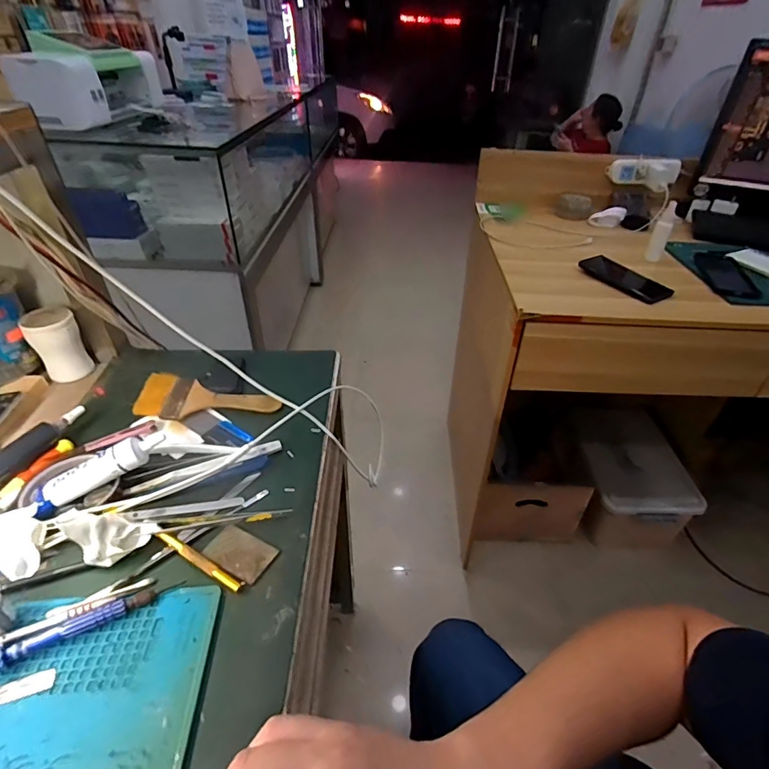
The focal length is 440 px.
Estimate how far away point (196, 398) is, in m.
0.538
